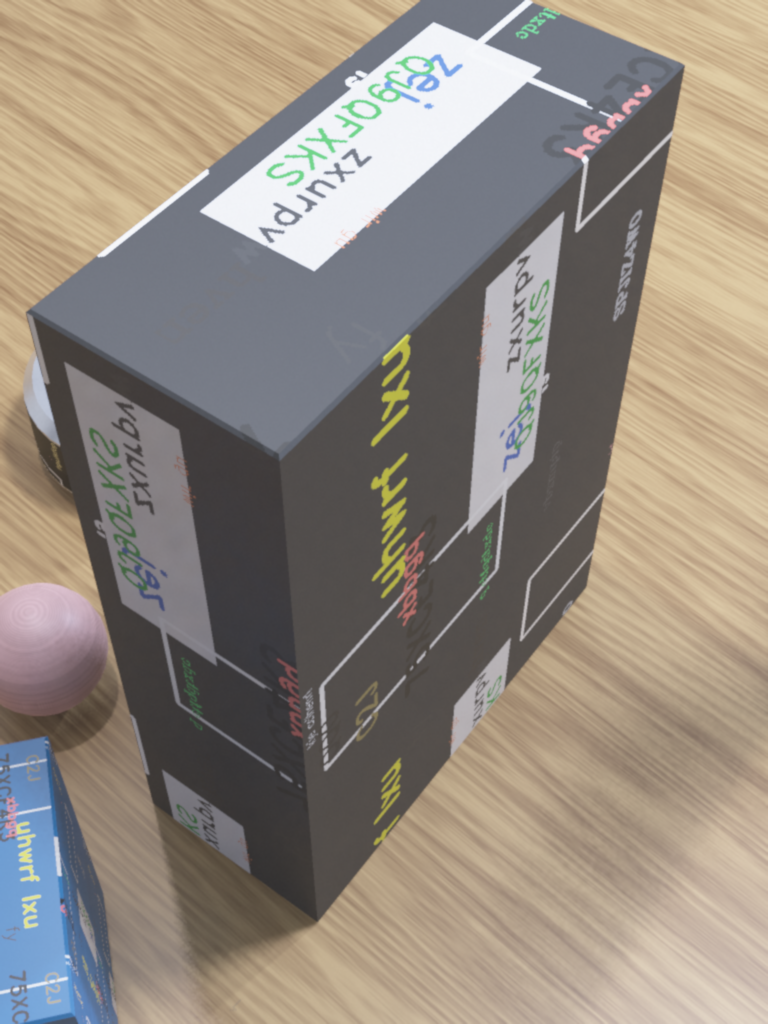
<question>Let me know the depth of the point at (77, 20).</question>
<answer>roughly 734 millimetres</answer>
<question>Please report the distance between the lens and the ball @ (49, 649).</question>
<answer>roughly 460 millimetres</answer>
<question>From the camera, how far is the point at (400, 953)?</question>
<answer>roughly 440 millimetres</answer>
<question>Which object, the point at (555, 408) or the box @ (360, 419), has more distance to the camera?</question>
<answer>the point at (555, 408)</answer>
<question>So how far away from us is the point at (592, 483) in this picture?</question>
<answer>roughly 462 millimetres</answer>
